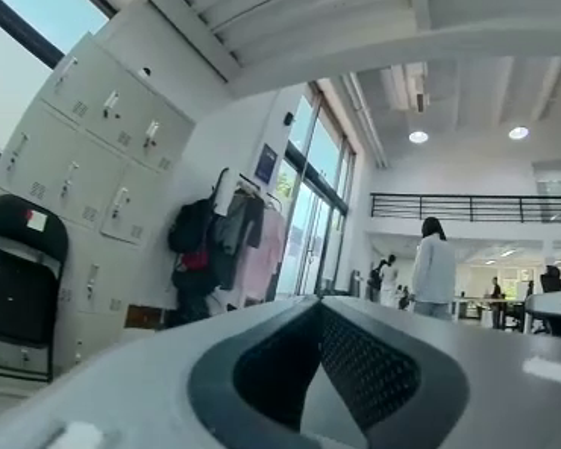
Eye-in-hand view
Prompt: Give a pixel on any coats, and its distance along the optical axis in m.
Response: x=225, y=244, 2.05 m

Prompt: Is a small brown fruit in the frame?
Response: No.

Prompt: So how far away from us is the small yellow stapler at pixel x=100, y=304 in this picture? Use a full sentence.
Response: I can't see the small yellow stapler here.

